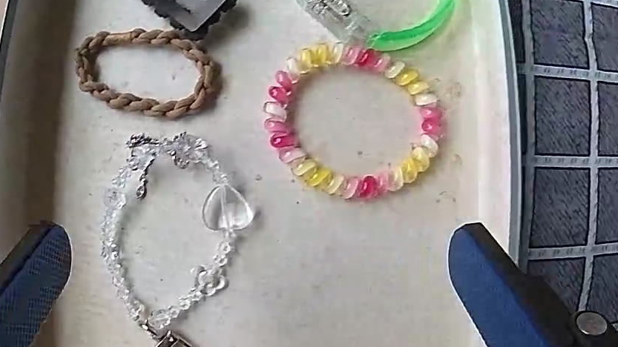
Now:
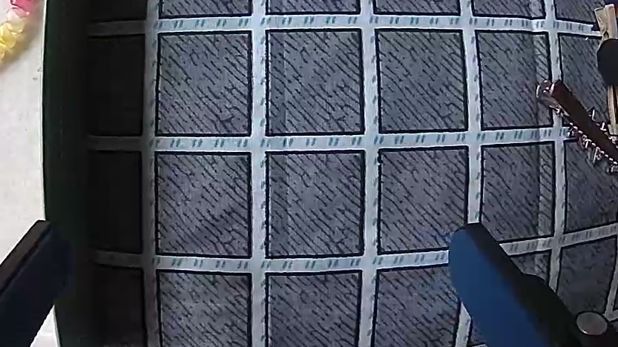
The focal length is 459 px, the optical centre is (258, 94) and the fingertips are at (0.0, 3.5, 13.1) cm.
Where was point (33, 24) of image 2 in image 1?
[439, 151]
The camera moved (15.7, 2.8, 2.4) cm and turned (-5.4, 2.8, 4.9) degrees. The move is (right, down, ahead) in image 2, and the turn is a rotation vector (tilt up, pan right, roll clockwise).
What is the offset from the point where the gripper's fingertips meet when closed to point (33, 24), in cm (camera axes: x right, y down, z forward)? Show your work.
Match in image 1: (439, 151)
Lens distortion: too large to triangulate
Estimated depth ≈ 16.5 cm
Right of the camera ≈ -9.0 cm
Down from the camera ≈ -2.8 cm
From the fingertips = (right, down, depth) − fingertips = (-9.0, -2.8, 16.5) − (0.0, 3.5, 13.1) = (-9.0, -6.3, 3.4) cm
Between the fingers? no
